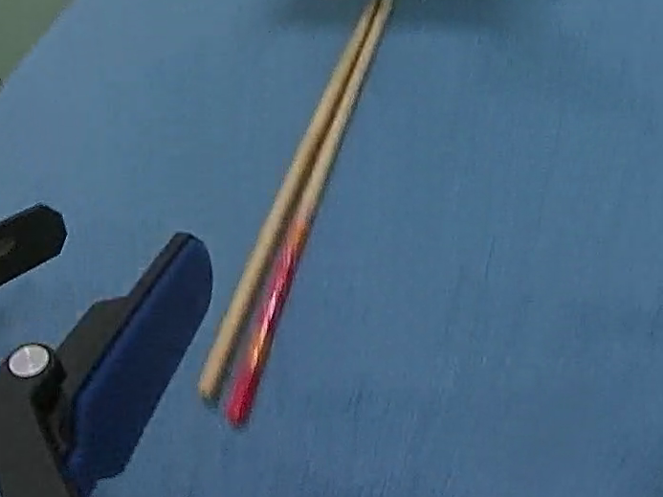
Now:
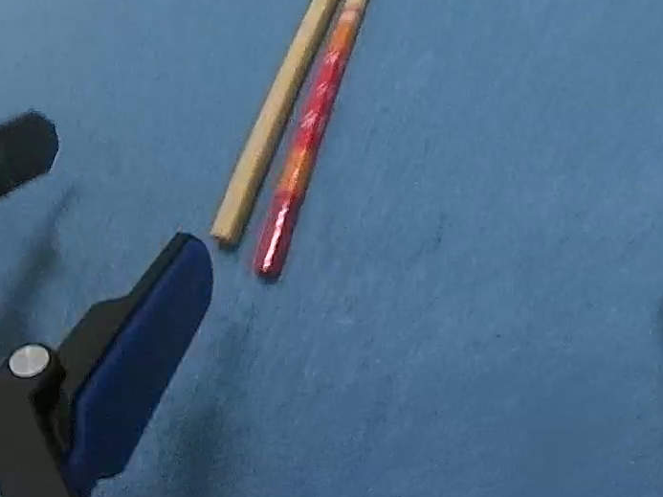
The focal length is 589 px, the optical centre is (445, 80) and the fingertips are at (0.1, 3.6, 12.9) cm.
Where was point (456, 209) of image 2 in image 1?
[391, 379]
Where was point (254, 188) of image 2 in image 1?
[227, 355]
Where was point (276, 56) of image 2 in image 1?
[248, 250]
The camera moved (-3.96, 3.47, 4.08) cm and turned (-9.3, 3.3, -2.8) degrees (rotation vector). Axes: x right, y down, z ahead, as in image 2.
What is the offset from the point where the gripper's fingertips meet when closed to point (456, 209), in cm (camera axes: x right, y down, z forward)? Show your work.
In image 1: (391, 379)
Lens distortion: too large to triangulate
Estimated depth ≈ 14.0 cm
Right of the camera = (x − centre x) × depth / focal length = (456 − 445) × 14.0 / 589 = 0.3 cm
Down from the camera = (y − centre y) × depth / focal length = (209 − 80) × 14.0 / 589 = 3.1 cm
From the fingertips = (right, down, depth) − fingertips = (0.3, 3.1, 14.0) − (0.1, 3.6, 12.9) = (0.2, -0.5, 1.1) cm
Is that point where the fingertips would close? maybe
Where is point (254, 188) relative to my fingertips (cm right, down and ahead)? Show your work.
In image 1: (227, 355)
Lens distortion: too large to triangulate
Estimated depth ≈ 14.5 cm
Right of the camera ≈ -5.0 cm
Down from the camera ≈ 2.8 cm
From the fingertips = (right, down, depth) − fingertips = (-5.0, 2.8, 14.5) − (0.1, 3.6, 12.9) = (-5.1, -0.8, 1.6) cm
Is that point where the fingertips would close? no
